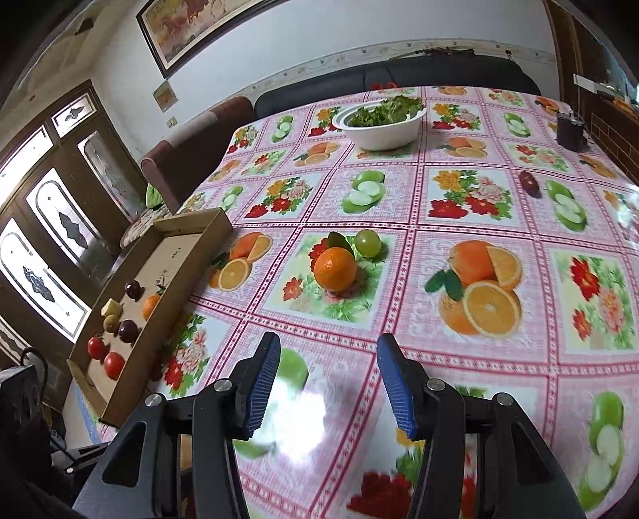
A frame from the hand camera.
(1) ok so the surface at column 219, row 115 and the surface at column 281, row 374, which one is further away from the camera in this shot
Options: the surface at column 219, row 115 | the surface at column 281, row 374
Solution: the surface at column 219, row 115
(2) How far away does the surface at column 198, row 280 sit from the point where this was shot?
Options: 57.9 cm | 125.6 cm | 26.7 cm
Solution: 26.7 cm
(3) Report the depth value at the surface at column 176, row 248.
Options: 54.1 cm | 33.9 cm
Solution: 33.9 cm
